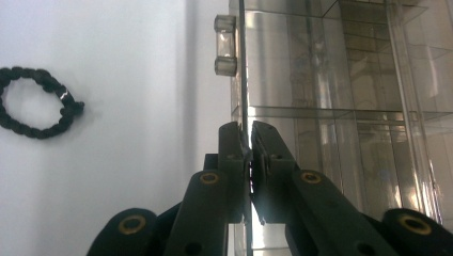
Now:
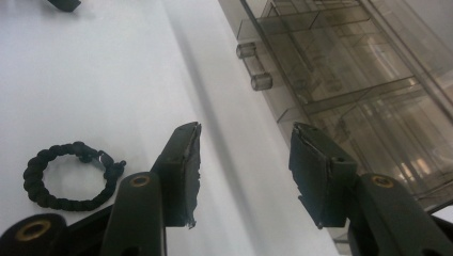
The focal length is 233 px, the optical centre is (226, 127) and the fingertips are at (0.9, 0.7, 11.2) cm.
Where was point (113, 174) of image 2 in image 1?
[69, 112]
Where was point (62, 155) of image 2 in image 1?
[26, 77]
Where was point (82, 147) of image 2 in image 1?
[44, 77]
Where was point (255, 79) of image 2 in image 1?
[218, 61]
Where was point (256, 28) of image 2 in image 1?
[240, 1]
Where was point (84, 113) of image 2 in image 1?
[63, 42]
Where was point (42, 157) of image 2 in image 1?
[3, 75]
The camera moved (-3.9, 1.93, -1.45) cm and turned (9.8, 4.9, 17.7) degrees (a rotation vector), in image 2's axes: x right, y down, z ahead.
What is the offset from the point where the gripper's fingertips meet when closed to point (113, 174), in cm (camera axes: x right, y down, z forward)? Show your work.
Same point in image 1: (69, 112)
Lens distortion: small
Corrected for the turn = (69, 112) rotated by (-9.8, -4.9, -17.7) degrees = (44, 208)
Shift in x = 44 - 113 = -69 px
Pixels from centre = 44 - 226 = -182 px
Depth = (focal length * move right - pixels from centre * move ahead) / shift = (233 * (-3.9) - (-182) * (-1.45)) / (-69) = (-908.7 - 263.9) / (-69) = -1172.6 / (-69) = 17.0 cm
Right of the camera = (x - centre x) * depth / focal length = (113 - 226) * 17.0 / 233 = -8.2 cm
Down from the camera = (y - centre y) * depth / focal length = (174 - 127) * 17.0 / 233 = 3.4 cm
Offset = (right, down, depth) - fingertips = (-8.2, 3.4, 17.0) - (0.9, 0.7, 11.2) = (-9.1, 2.7, 5.8) cm
Between the fingers? no
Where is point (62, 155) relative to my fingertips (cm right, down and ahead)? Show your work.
Same point in image 1: (26, 77)
Lens distortion: small
Corrected for the turn = (26, 77) rotated by (-9.8, -4.9, -17.7) degrees = (-12, 186)
Shift in x = -12 - 62 = -74 px
Pixels from centre = -12 - 226 = -238 px
Depth = (focal length * move right - pixels from centre * move ahead) / shift = (233 * (-3.9) - (-238) * (-1.45)) / (-74) = (-908.7 - 345.1) / (-74) = -1253.8 / (-74) = 16.9 cm
Right of the camera = (x - centre x) * depth / focal length = (62 - 226) * 16.9 / 233 = -11.9 cm
Down from the camera = (y - centre y) * depth / focal length = (155 - 127) * 16.9 / 233 = 2.0 cm
Offset = (right, down, depth) - fingertips = (-11.9, 2.0, 16.9) - (0.9, 0.7, 11.2) = (-12.8, 1.3, 5.7) cm
Between the fingers? no
